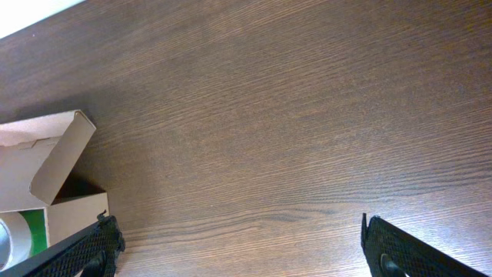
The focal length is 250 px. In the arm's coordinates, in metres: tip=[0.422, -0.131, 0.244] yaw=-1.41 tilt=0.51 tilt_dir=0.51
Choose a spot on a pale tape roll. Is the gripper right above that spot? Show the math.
Pale tape roll: at (16, 239)
Spot straight below the gripper: (279, 171)
Offset right in the picture ≈ -0.360 m
Offset up in the picture ≈ -0.097 m
Picture right, in the arm's axes = (cos(yaw), sin(yaw)) = (cos(-1.41), sin(-1.41)) = (0.160, -0.987)
Picture up, in the arm's axes = (-sin(yaw), cos(yaw)) = (0.987, 0.160)
Move = offset right × picture right + offset up × picture up = -0.360 × (0.160, -0.987) + (-0.097) × (0.987, 0.160) = (-0.153, 0.340) m
New position = tip + move = (0.422, -0.131) + (-0.153, 0.340) = (0.269, 0.209) m
Distance to move = √((-0.153)² + 0.340²) = 0.373 m
Lined up (within 0.02 m)? 0.373 ≥ 0.02, so no
